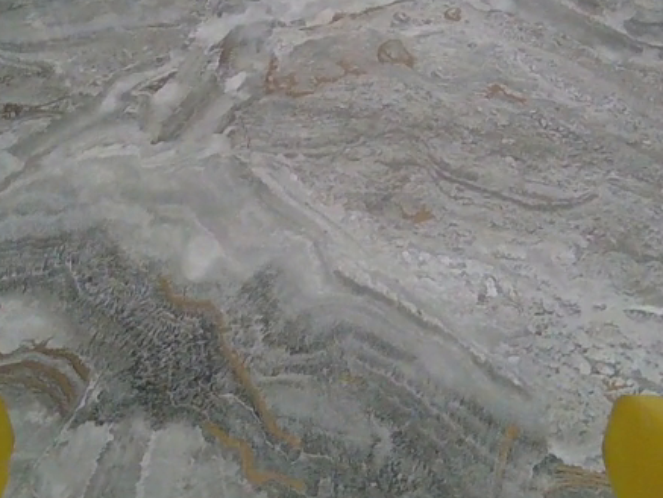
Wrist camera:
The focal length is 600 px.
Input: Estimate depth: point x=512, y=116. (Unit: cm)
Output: around 20.5 cm
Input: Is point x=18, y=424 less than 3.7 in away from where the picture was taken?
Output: nope
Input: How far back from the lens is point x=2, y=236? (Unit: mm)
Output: around 179 mm
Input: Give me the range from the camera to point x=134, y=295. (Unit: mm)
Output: around 168 mm
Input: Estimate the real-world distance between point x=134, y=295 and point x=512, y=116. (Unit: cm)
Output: around 13.7 cm
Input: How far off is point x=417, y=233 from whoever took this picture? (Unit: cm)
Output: around 18.0 cm
